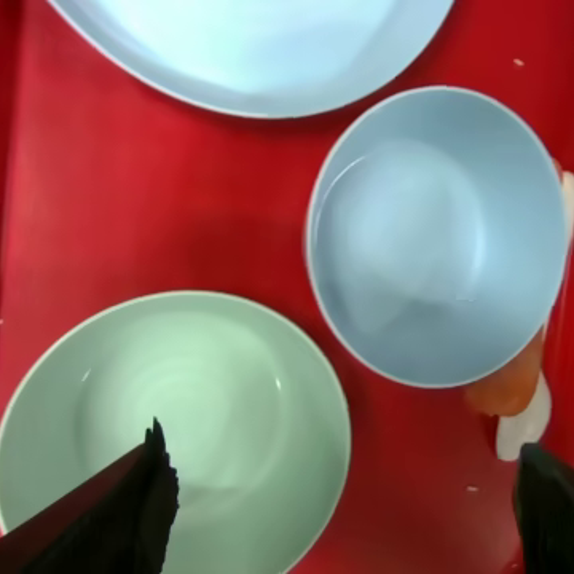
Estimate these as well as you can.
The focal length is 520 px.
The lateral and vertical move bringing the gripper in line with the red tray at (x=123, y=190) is 8.9 cm left and 1.6 cm up.
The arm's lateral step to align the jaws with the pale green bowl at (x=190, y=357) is 6.5 cm left.
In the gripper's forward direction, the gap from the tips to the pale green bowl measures 11.5 cm.
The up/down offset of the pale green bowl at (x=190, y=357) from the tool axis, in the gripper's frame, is 5.2 cm down.
